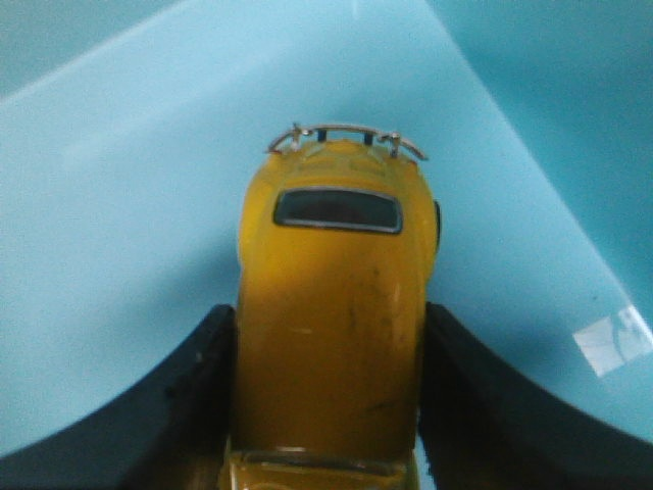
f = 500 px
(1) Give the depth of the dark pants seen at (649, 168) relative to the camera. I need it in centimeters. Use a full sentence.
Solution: I don't see the dark pants anywhere in the frame.
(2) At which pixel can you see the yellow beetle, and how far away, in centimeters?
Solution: (331, 317), 9.1cm
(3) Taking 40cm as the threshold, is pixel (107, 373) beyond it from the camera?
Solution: No
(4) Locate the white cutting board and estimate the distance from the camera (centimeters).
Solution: I can't answer that: there isn't a white cutting board in the photo.
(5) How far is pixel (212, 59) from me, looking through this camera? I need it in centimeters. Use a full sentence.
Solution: Pixel (212, 59) has a depth from the camera of 18.5cm.
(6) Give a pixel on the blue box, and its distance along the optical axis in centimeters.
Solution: (122, 204), 18.1cm
